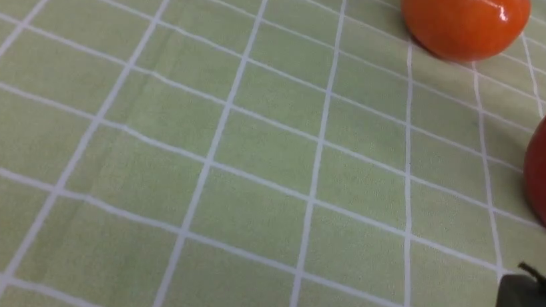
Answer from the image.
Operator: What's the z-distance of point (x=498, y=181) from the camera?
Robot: 32.0 cm
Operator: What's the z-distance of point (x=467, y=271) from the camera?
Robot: 26.9 cm
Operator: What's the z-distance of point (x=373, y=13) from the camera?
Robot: 39.0 cm
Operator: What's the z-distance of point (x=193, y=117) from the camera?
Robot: 27.7 cm
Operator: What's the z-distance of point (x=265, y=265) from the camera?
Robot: 23.5 cm
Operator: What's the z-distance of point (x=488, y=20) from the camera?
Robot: 34.1 cm
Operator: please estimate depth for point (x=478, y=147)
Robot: 33.5 cm
